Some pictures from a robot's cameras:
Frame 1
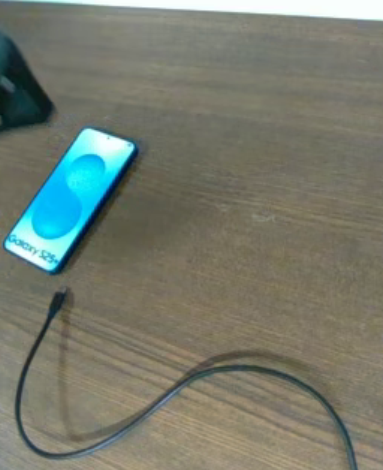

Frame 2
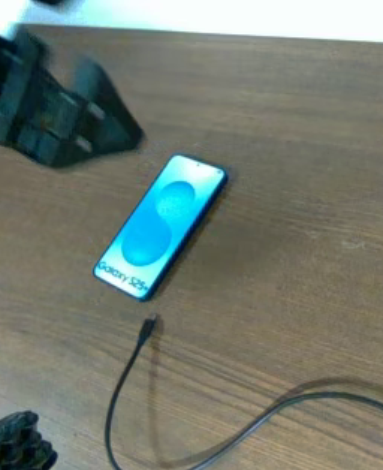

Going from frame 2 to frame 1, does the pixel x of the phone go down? yes
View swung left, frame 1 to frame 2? yes
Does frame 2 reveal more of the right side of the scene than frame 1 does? no
